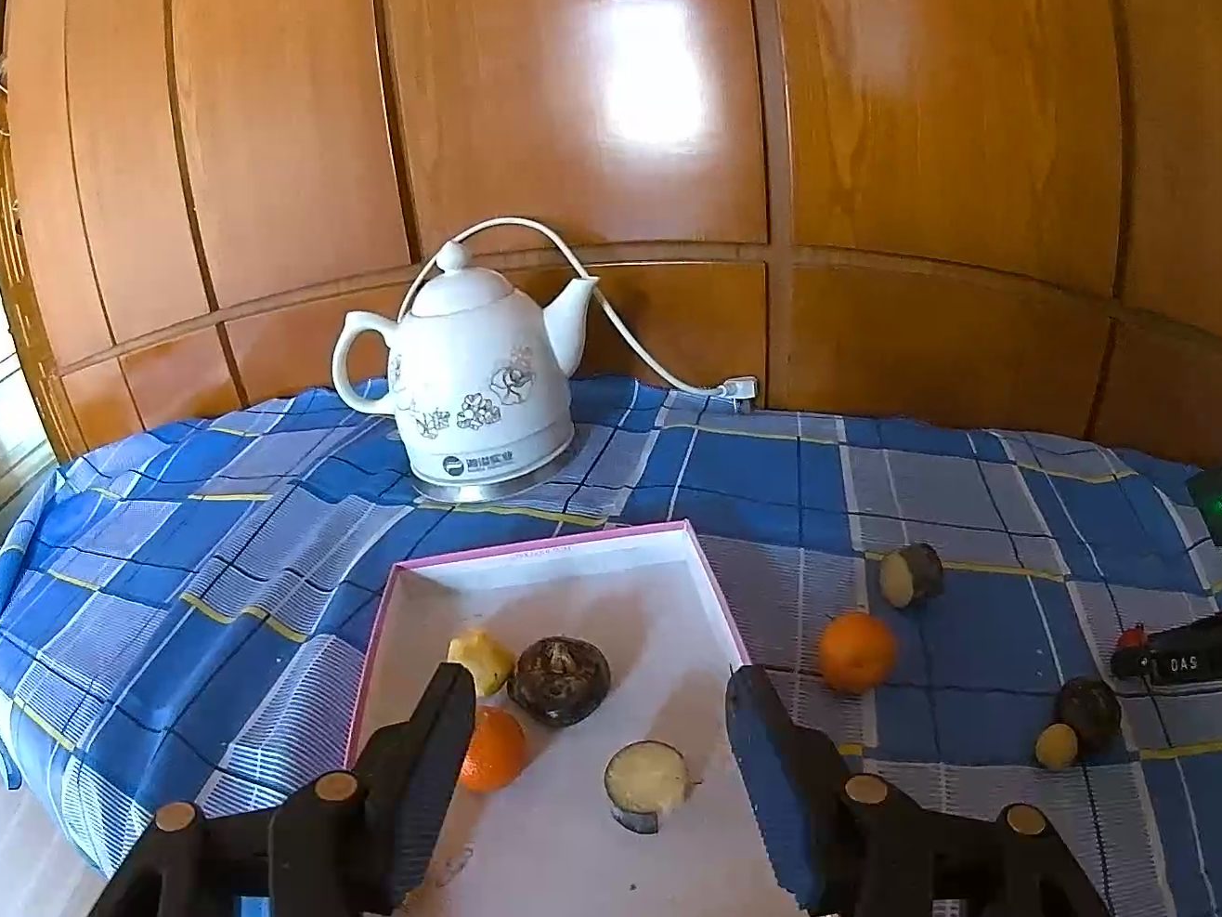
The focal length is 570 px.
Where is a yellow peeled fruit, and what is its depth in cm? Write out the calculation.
Location: (475, 650)
Endpoints: (457, 636), (504, 684)
Apparent span = √((504 - 457)² + (684 - 636)²) = 67 px
Actual span ≈ 3.3 cm
Distance = focal length × actual span / apparent span = 570 × 3.3 / 67 = 28.1 cm
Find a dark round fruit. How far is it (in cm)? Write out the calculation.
Location: (564, 675)
Endpoints: (523, 652), (598, 706)
Apparent span = √((598 - 523)² + (706 - 652)²) = 92 px
Actual span ≈ 4.6 cm
Distance = focal length × actual span / apparent span = 570 × 4.6 / 92 = 28.5 cm
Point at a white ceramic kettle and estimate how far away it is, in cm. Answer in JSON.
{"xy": [481, 365], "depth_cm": 40.4}
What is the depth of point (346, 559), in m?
0.400
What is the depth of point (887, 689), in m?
0.269
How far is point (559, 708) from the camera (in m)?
0.259
